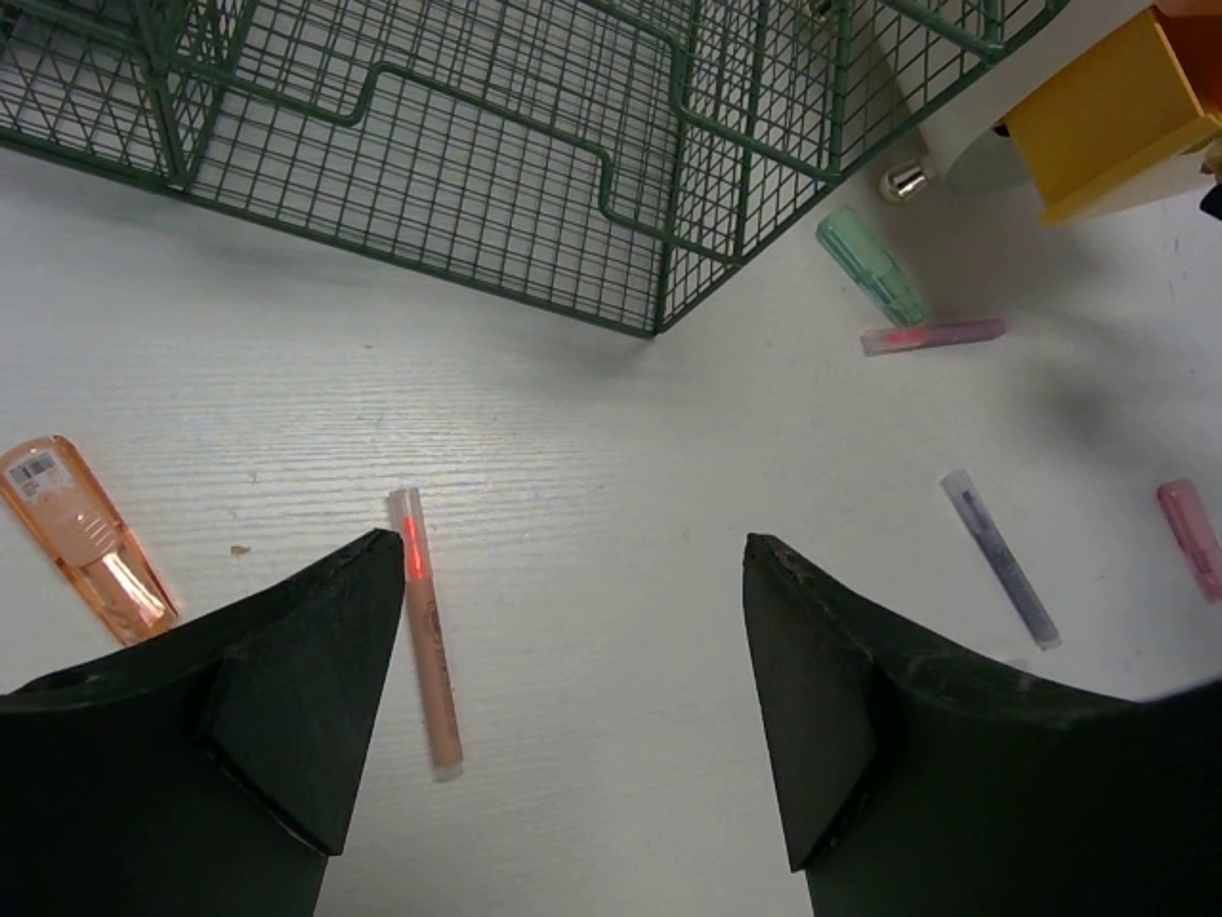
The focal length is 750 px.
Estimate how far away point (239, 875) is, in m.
0.08
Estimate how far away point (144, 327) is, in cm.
29.9
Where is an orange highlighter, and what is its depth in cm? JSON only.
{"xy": [405, 501], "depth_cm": 32.1}
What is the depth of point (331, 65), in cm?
35.4
